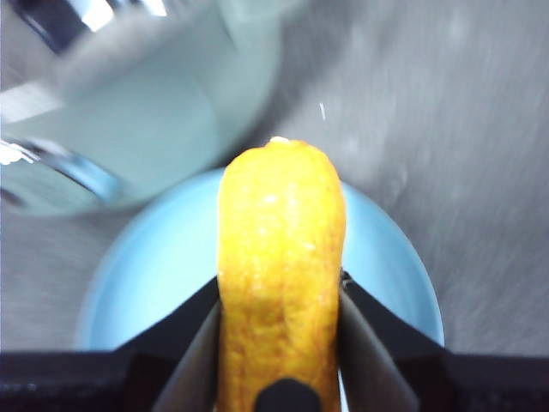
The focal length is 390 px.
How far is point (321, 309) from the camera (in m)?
0.097
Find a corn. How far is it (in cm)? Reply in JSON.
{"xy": [279, 275], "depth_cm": 9.4}
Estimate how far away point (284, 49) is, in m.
0.307
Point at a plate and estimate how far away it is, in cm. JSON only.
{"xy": [129, 284], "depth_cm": 24.5}
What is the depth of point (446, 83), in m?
0.279
